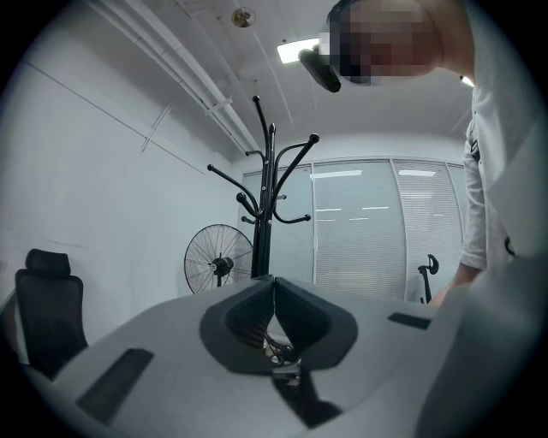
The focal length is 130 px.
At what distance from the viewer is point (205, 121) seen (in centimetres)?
159.3

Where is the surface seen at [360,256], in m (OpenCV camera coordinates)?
(0.959, 0.432, 1.229)

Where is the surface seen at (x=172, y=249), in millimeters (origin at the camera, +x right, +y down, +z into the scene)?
(-1048, 340, 1133)

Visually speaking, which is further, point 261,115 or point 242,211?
point 242,211

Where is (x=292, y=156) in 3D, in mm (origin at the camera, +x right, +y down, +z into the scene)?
(290, -888, 1787)

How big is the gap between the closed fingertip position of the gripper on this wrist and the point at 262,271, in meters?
0.241

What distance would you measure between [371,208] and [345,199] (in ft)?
1.058

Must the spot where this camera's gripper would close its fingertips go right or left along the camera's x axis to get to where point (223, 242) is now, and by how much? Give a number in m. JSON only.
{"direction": "left", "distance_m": 0.484}

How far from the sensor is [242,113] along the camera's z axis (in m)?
1.798

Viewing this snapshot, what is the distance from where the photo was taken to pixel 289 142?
6.125ft

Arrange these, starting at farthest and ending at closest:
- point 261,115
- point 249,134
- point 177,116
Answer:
1. point 249,134
2. point 177,116
3. point 261,115

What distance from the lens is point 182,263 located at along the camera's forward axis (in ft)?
4.014

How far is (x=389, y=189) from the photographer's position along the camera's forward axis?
124.3 cm

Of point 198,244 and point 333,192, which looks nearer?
point 198,244

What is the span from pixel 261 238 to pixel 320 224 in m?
1.253

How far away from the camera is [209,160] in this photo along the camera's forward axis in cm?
170.8

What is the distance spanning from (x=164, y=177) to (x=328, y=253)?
195.6 cm

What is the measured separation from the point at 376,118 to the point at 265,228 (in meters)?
2.610

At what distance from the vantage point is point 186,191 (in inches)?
52.89

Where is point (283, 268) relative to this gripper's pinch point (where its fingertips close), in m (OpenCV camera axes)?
(0.125, 0.562, 1.372)

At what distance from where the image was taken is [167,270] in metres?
1.042

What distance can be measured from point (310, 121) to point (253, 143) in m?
1.048

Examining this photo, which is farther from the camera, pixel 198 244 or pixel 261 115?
pixel 198 244

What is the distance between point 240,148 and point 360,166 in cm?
175.9

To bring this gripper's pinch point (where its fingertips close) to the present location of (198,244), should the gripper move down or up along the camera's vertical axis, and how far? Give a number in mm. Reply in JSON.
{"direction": "down", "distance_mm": 183}

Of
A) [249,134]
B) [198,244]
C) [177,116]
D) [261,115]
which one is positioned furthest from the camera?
[249,134]

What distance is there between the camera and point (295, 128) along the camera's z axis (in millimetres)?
1831
